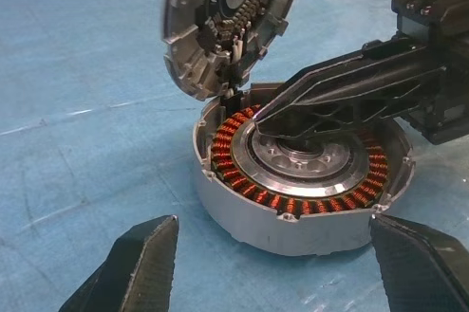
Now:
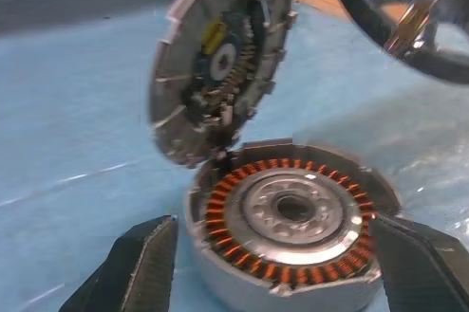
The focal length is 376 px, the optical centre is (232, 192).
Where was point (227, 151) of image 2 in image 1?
[236, 89]
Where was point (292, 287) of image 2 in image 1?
[297, 217]
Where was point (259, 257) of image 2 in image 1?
[265, 189]
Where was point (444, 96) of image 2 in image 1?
hidden
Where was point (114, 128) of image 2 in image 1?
[124, 67]
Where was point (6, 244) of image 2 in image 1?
[13, 168]
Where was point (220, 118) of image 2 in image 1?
[231, 52]
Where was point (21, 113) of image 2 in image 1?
[30, 46]
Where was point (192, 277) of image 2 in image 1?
[196, 209]
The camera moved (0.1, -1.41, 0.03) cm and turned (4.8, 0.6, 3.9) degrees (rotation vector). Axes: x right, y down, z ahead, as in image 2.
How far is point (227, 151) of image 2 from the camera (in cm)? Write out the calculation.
Same point in image 1: (236, 89)
Lens distortion: small
With the camera's turn undone = (236, 89) rotated by (-4.8, -0.6, -3.9) degrees = (226, 122)
Parallax in y = 122 - 151 = -29 px
Pixels from centre = 122 - 192 = -70 px
Depth = (focal length * move down - pixels from centre * move ahead) / parallax = (376 * (-1.41) - (-70) * 0.03) / (-29) = (-530.16 - (-2.1)) / (-29) = -528.06 / (-29) = 18.2 cm
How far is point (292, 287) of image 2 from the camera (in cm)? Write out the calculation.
Same point in image 1: (297, 217)
Lens distortion: small
With the camera's turn undone = (297, 217) rotated by (-4.8, -0.6, -3.9) degrees = (296, 244)
Parallax in y = 244 - 287 = -43 px
Pixels from centre = 244 - 192 = 52 px
Depth = (focal length * move down - pixels from centre * move ahead) / parallax = (376 * (-1.41) - 52 * 0.03) / (-43) = (-530.16 - 1.56) / (-43) = -531.72 / (-43) = 12.4 cm
